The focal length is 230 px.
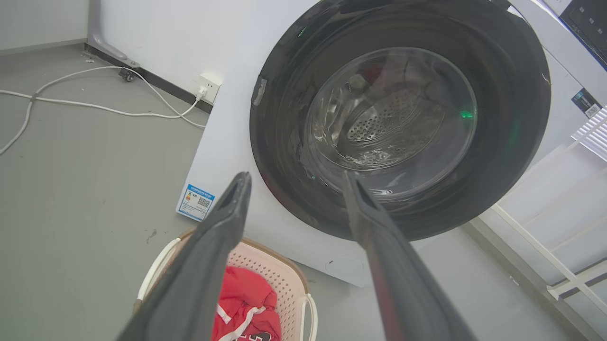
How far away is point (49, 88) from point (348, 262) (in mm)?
1128

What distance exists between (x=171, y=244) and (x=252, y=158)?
220mm

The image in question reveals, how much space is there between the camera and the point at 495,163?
0.403m

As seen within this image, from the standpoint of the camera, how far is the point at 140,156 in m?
0.730

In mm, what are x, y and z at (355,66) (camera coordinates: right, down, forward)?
(90, -164, 392)

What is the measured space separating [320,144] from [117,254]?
51.4cm

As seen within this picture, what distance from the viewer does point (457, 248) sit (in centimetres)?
130.4

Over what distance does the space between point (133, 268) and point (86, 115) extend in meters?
0.571

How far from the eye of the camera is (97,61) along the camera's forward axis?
967 mm

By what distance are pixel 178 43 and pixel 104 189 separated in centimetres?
66.8

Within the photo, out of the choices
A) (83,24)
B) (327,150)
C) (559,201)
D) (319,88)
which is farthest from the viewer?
(559,201)

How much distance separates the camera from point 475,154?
41.2 centimetres

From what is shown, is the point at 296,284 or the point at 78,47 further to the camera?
the point at 78,47

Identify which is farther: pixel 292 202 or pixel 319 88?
pixel 292 202

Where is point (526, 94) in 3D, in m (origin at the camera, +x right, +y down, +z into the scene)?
(0.340, -0.104, 0.335)

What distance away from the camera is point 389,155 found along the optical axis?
1.695 feet

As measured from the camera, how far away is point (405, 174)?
1.670ft

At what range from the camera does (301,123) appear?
43.9cm

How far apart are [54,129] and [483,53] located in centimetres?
104.4

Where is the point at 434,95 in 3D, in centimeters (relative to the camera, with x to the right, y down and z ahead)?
(23.9, -12.1, 41.5)

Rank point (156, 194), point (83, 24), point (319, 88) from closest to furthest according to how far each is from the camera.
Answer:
point (319, 88)
point (156, 194)
point (83, 24)

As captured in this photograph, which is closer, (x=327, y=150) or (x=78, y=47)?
(x=327, y=150)

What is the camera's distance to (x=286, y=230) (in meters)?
0.613
